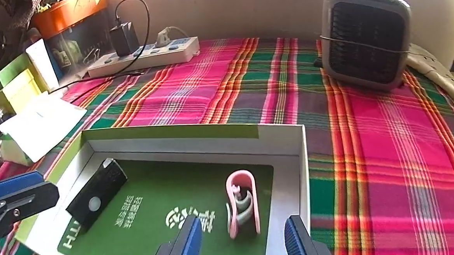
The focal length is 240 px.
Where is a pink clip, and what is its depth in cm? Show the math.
Location: (241, 205)
Endpoints: (226, 205), (257, 202)
Span in pixels = sqrt((257 - 226)**2 + (205 - 202)**2) = 31 px
Actual span ~ 2.2 cm
Distance from the camera = focal length * actual span / span in pixels = 240 * 2.2 / 31 = 17.0 cm
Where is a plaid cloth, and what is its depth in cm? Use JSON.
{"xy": [405, 192], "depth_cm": 17.2}
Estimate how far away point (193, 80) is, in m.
0.343
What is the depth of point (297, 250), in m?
0.093
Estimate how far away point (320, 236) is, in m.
0.160
